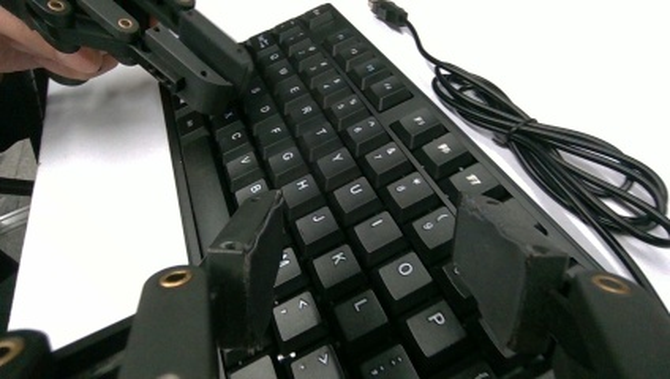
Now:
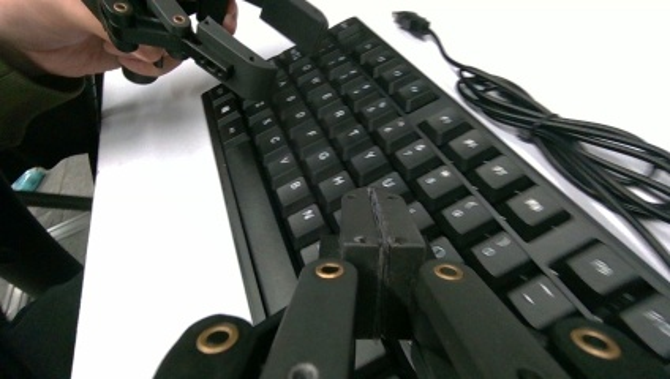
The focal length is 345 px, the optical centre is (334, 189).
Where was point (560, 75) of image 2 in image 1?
[538, 76]
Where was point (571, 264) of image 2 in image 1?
hidden
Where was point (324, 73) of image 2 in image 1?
[293, 64]
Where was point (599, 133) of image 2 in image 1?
[577, 141]
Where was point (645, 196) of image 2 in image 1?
[619, 209]
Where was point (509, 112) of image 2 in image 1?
[485, 115]
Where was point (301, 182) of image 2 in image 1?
[261, 185]
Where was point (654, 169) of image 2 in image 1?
[632, 182]
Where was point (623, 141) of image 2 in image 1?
[600, 151]
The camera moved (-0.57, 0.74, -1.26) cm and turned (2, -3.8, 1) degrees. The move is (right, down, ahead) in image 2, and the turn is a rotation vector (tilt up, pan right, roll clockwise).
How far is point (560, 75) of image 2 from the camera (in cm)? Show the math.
Same point in image 1: (538, 76)
Lens distortion: small
With the camera's turn undone = (538, 76) rotated by (-2, 3.8, -1) degrees = (566, 81)
Parallax in x = 566 − 560 = 6 px, too small to triangulate
Depth ≈ 19.2 cm
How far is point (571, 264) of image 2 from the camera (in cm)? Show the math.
Same point in image 1: hidden, so can't triangulate
Depth ≈ 11.0 cm
